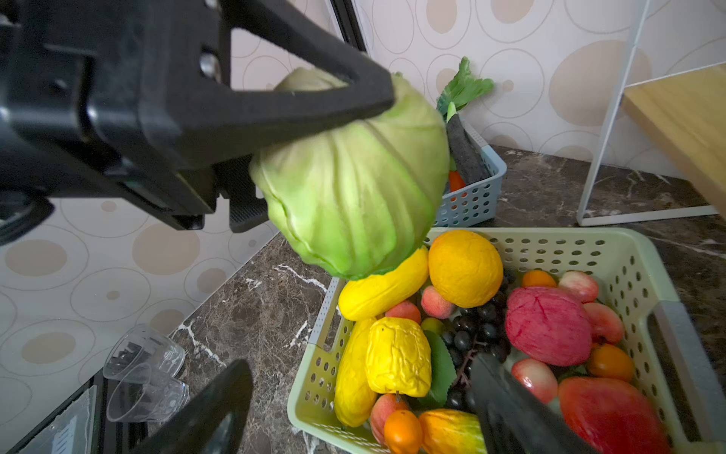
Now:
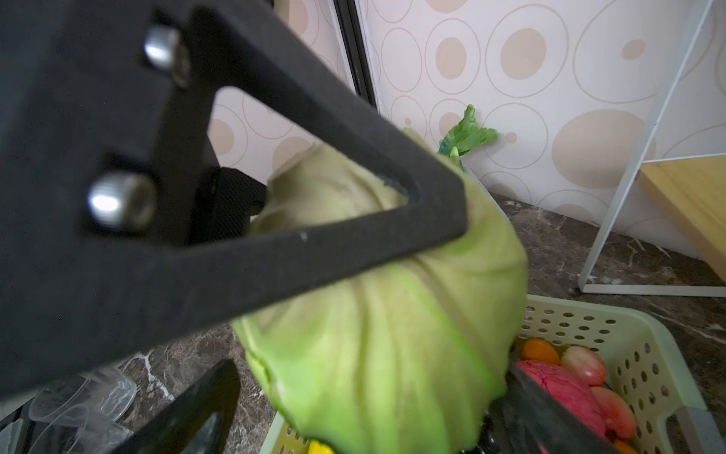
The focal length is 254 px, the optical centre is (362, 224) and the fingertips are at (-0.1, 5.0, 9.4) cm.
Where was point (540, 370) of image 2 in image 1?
[534, 290]
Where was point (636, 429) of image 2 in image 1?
[623, 333]
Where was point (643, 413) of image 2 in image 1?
[628, 318]
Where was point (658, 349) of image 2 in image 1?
[640, 258]
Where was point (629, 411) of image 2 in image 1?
[618, 319]
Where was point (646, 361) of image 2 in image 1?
[631, 271]
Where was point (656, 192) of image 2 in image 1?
[637, 113]
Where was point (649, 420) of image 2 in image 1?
[633, 322]
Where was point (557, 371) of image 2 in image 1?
[550, 290]
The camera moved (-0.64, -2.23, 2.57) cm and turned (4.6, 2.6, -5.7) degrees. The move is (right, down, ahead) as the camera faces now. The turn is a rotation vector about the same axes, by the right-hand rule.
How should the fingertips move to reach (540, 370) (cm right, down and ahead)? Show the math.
Same point in image 1: (534, 290)
Lens distortion: small, but non-square pixels can throw off triangulation
Depth by eye ≈ 21.4 cm
Right of the camera ≈ 15.1 cm
Down from the camera ≈ 11.5 cm
Offset = (right, down, depth) - fingertips = (15.1, 11.5, 21.4) - (-0.1, 5.0, 9.4) = (15.2, 6.5, 12.0) cm
Between the fingers? no
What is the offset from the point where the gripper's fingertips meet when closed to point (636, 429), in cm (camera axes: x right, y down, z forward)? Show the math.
Same point in image 1: (623, 333)
Lens distortion: small, but non-square pixels can throw off triangulation
Depth by eye ≈ 20.3 cm
Right of the camera ≈ 22.0 cm
Down from the camera ≈ 15.4 cm
Offset = (right, down, depth) - fingertips = (22.0, 15.4, 20.3) - (-0.1, 5.0, 9.4) = (22.1, 10.4, 10.9) cm
Between the fingers? no
